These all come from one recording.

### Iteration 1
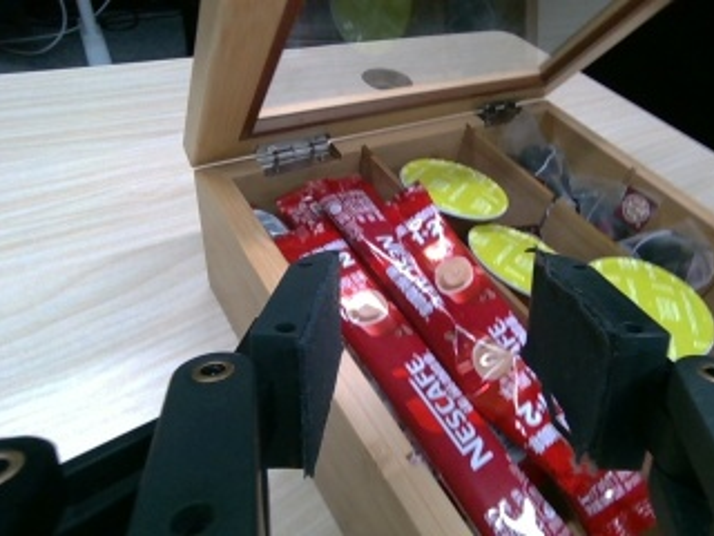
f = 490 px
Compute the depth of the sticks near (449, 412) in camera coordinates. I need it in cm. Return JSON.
{"result_cm": 15.0}
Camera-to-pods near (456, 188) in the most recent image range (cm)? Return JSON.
{"result_cm": 22.3}

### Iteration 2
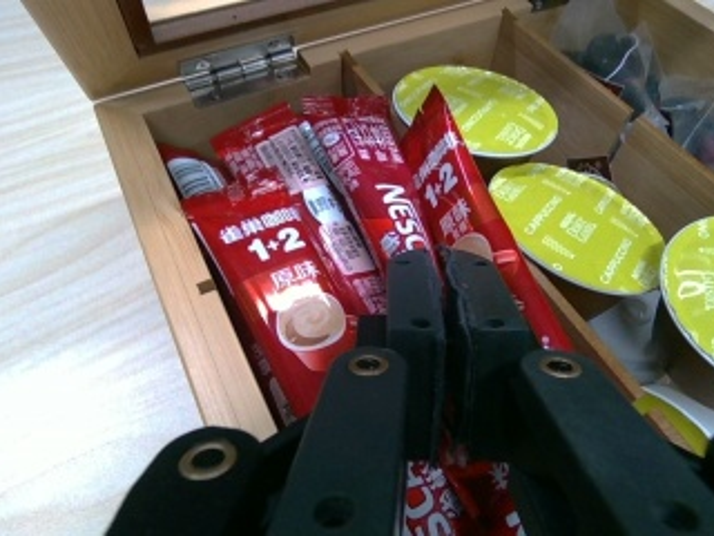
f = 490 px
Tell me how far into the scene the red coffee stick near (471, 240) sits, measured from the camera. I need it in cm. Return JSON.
{"result_cm": 11.0}
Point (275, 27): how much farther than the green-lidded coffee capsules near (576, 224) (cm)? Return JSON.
{"result_cm": 2.8}

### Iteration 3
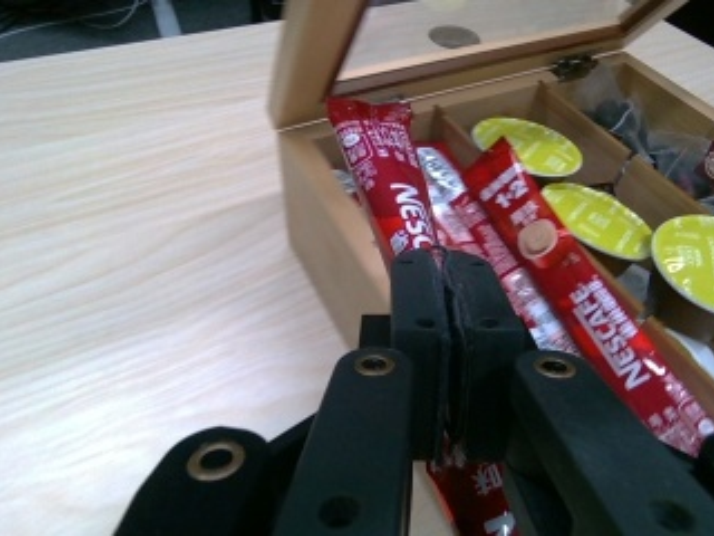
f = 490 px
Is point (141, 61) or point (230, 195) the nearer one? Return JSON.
{"result": "point (230, 195)"}
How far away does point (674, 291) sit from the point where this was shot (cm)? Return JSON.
{"result_cm": 16.8}

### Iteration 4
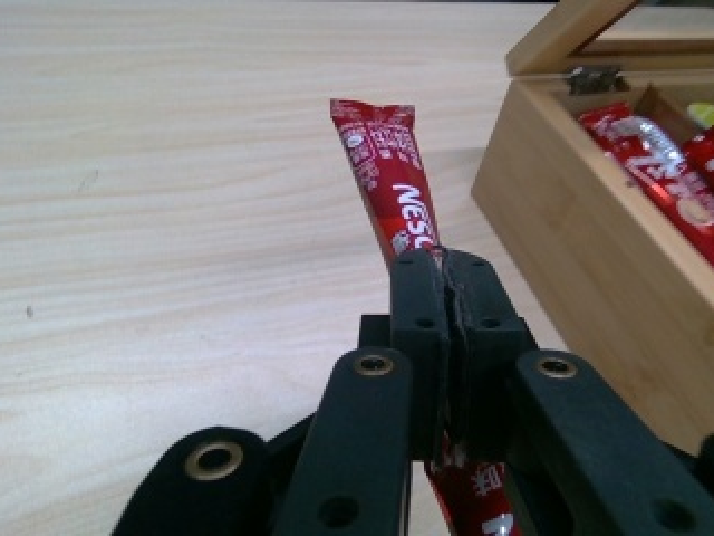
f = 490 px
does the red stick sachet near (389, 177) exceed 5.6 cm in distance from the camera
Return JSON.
{"result": true}

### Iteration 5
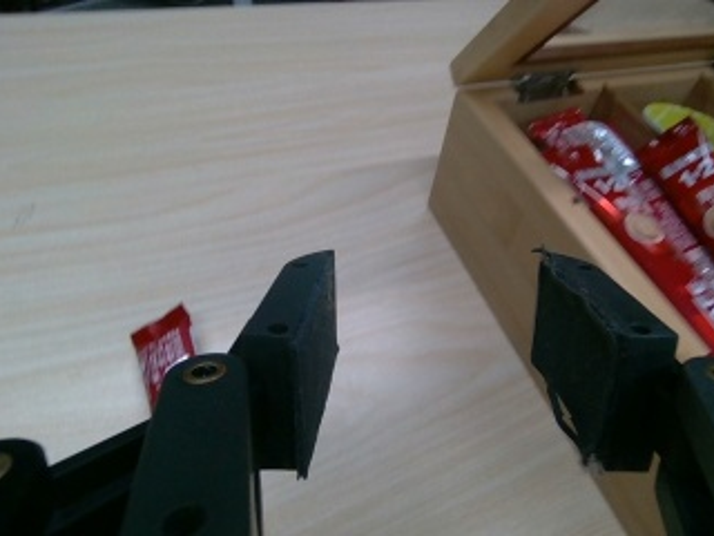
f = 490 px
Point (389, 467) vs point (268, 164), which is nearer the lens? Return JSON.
{"result": "point (389, 467)"}
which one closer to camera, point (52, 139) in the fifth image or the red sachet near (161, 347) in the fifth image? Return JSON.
{"result": "red sachet near (161, 347) in the fifth image"}
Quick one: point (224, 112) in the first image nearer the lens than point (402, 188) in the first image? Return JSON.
{"result": true}
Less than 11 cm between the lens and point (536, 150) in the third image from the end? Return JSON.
{"result": false}
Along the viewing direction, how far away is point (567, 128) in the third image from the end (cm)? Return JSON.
{"result_cm": 25.0}
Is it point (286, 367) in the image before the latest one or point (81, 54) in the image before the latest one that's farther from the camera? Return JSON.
{"result": "point (81, 54) in the image before the latest one"}
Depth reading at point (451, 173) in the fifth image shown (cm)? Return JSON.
{"result_cm": 24.0}
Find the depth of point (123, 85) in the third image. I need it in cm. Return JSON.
{"result_cm": 37.8}
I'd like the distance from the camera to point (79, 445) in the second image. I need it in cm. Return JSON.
{"result_cm": 16.8}
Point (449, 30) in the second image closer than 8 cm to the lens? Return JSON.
{"result": false}
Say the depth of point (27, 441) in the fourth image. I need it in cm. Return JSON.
{"result_cm": 17.5}
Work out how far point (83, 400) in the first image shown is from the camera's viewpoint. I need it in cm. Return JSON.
{"result_cm": 21.4}
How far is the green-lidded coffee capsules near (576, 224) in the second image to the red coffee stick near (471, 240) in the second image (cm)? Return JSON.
{"result_cm": 3.6}
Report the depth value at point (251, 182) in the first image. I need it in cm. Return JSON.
{"result_cm": 21.8}
